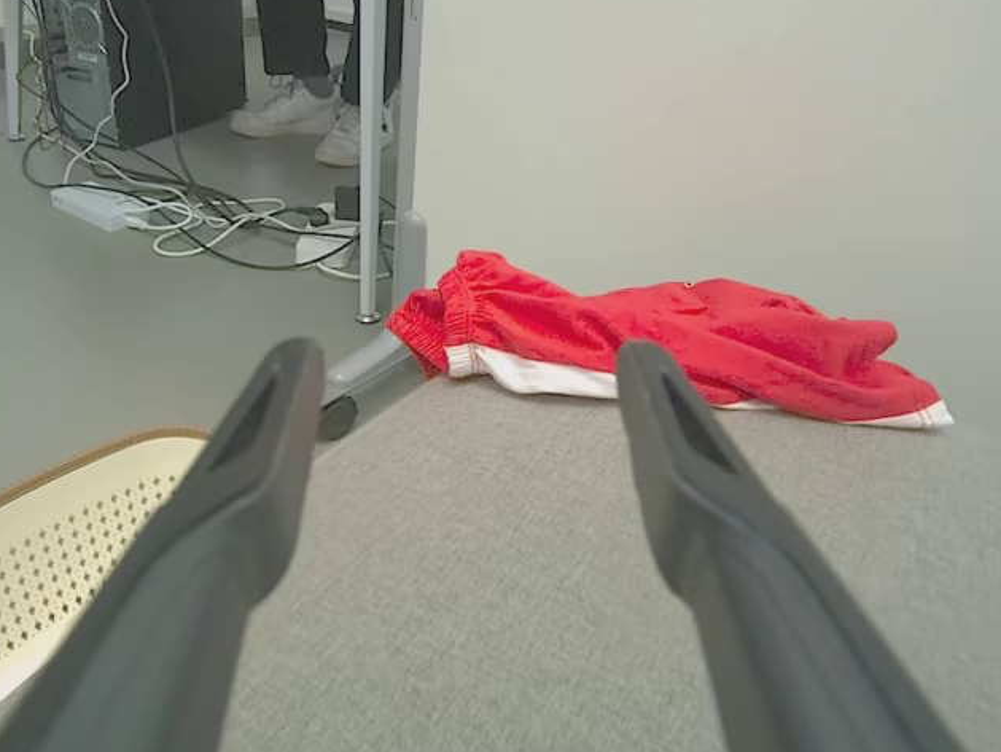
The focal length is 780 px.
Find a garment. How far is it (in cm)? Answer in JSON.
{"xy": [525, 332], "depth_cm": 44.4}
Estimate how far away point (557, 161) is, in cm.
84.9
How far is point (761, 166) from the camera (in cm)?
72.8
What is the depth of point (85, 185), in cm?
164.7
